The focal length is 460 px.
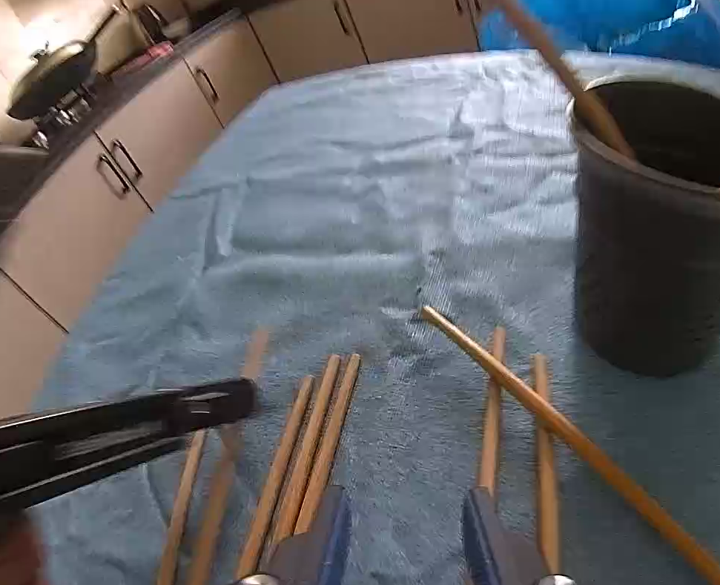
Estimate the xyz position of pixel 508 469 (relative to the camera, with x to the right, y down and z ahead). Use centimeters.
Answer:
(5.7, 6.7, 15.9)

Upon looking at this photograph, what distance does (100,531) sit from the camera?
0.200 meters

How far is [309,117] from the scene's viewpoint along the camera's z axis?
448 millimetres

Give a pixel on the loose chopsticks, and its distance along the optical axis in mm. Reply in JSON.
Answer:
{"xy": [311, 434], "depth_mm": 195}

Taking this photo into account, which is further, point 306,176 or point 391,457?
point 306,176

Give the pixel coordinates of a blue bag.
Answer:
(618, 1)

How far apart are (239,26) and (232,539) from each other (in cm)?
160.3

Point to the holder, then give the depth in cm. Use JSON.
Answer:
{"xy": [663, 239], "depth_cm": 11.4}

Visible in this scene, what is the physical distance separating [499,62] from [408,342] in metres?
0.354

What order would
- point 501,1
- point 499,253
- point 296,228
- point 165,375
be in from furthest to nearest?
point 296,228, point 165,375, point 499,253, point 501,1

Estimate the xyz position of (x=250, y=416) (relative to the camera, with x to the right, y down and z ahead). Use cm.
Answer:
(-5.5, 6.0, 21.8)

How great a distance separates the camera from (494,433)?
16.8cm

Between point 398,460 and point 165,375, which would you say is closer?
point 398,460

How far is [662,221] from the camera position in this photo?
11.0cm

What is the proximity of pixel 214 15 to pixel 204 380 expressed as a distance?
1.599 m

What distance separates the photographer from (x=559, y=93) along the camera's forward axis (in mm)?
343

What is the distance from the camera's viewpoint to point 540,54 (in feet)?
0.415

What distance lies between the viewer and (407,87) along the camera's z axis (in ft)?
1.395

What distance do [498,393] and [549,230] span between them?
105 mm

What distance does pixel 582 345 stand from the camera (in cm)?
18.4
